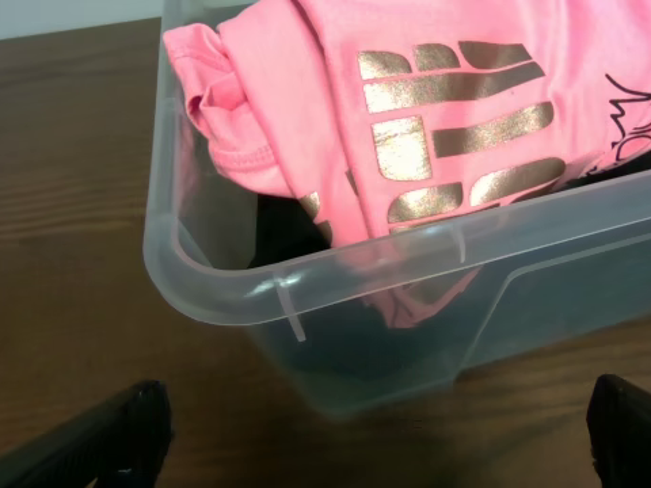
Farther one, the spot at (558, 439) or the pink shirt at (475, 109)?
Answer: The spot at (558, 439)
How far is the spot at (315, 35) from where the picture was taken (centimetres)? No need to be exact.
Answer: 14cm
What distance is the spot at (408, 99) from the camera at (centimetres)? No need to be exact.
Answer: 13cm
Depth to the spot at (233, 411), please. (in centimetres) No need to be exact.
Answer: 22cm
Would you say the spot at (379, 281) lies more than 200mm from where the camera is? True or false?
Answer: False
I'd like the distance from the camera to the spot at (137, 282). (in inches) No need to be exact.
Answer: 11in
